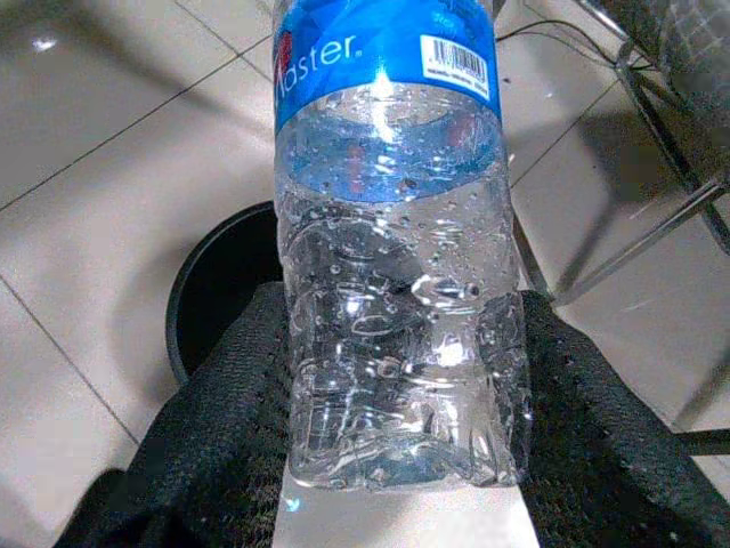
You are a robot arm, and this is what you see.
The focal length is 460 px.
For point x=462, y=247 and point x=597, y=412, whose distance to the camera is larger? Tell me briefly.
The farther one is point x=462, y=247.
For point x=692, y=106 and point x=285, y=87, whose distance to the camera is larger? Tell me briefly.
The farther one is point x=692, y=106.
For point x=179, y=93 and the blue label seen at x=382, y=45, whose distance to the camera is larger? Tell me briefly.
The farther one is point x=179, y=93.
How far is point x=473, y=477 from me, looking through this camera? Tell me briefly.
The camera is 7.6 centimeters from point x=473, y=477.
